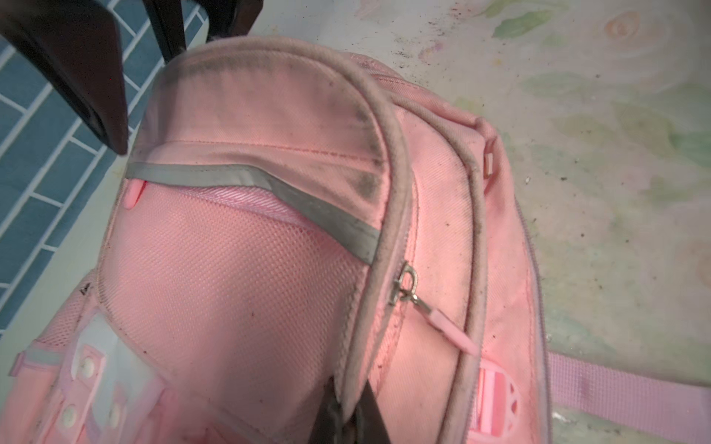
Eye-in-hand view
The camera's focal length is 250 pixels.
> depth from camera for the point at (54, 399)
around 16.3 centimetres
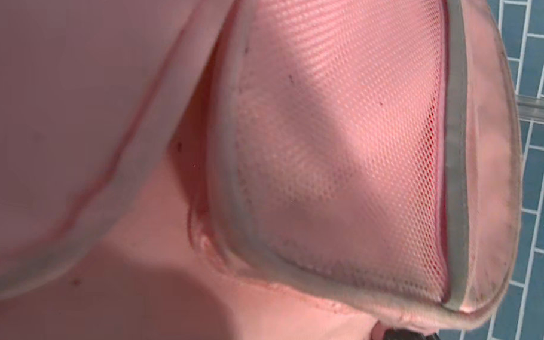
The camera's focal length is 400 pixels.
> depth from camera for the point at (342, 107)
around 13.2 centimetres
